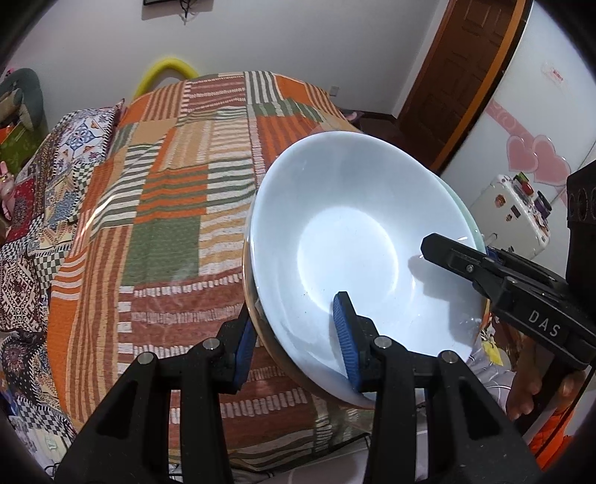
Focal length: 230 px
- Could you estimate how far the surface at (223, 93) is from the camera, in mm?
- 566 mm
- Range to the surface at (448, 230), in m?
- 0.136 m
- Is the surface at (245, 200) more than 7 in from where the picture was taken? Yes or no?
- yes
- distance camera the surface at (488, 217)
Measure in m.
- 0.691 m
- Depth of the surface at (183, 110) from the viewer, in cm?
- 52.4 cm
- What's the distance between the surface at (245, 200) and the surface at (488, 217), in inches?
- 36.4 in
